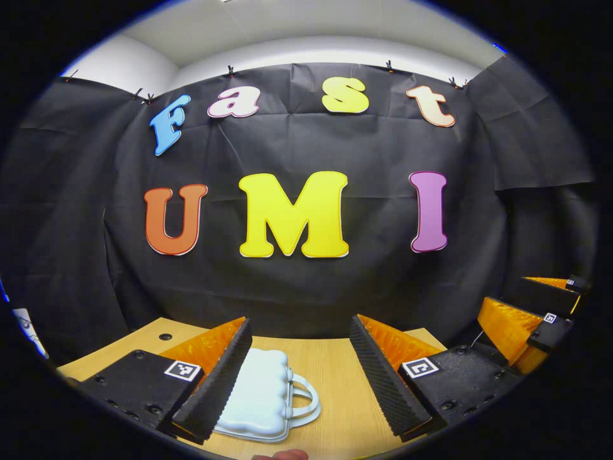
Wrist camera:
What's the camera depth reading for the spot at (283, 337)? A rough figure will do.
The camera is 60 cm from the spot at (283, 337).
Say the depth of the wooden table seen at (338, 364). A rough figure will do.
The depth is 45 cm.
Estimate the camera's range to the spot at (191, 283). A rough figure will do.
About 61 cm from the camera.
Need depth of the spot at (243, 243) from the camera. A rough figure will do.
60 cm.
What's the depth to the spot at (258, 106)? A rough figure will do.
The spot at (258, 106) sits about 62 cm away.
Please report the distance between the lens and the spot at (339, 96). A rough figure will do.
Somewhere near 61 cm.
